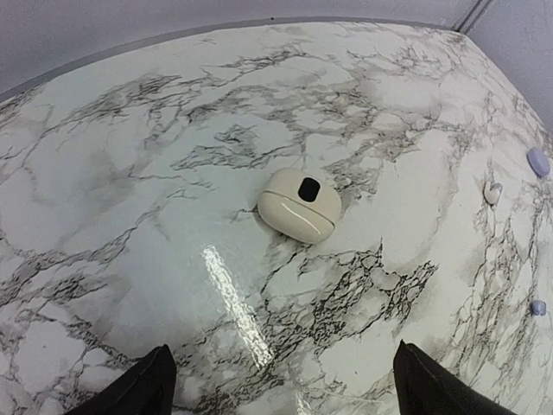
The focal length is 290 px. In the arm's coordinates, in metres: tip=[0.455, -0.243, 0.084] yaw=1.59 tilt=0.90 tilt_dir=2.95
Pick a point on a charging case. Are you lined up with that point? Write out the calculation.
Charging case: pixel (298, 205)
Going straight down, the gripper lands at: (254, 356)
Gap right in the picture ≈ 0.024 m
Gap up in the picture ≈ 0.091 m
Picture right, in the arm's axes = (cos(yaw), sin(yaw)) = (cos(1.59), sin(1.59)) = (-0.019, 1.000)
Picture up, in the arm's axes = (-sin(yaw), cos(yaw)) = (-1.000, -0.019)
Move = gap right × picture right + gap up × picture up = 0.024 × (-0.019, 1.000) + 0.091 × (-1.000, -0.019) = (-0.091, 0.022) m
New position = tip + move = (0.455, -0.243) + (-0.091, 0.022) = (0.364, -0.221) m
Distance to move = √((-0.091)² + 0.022²) = 0.094 m
Lined up (within 0.02 m)? 0.094 ≥ 0.02, so no
